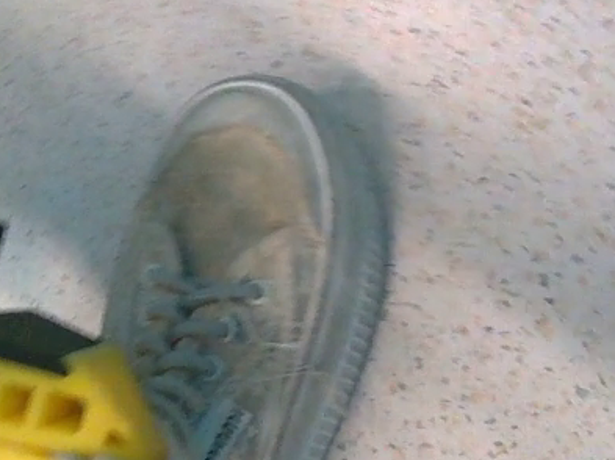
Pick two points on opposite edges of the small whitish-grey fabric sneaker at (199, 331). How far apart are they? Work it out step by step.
True span ≈ 9.7 cm
Edges: (109, 299), (354, 386)
Span in the image = √((354 − 109)² + (386 − 299)²) = 260 px
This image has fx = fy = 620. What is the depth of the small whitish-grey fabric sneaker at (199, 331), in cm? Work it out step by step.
Distance from the camera = focal length × true span ÷ span in the image = 620 × 9.7 ÷ 260 = 23.1 cm
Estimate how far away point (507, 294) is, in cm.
21.9
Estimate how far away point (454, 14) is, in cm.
25.6
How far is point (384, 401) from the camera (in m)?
0.23
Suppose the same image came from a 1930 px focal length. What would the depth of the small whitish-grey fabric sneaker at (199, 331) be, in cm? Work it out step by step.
Distance from the camera = focal length × true span ÷ span in the image = 1930 × 9.7 ÷ 260 = 72.0 cm
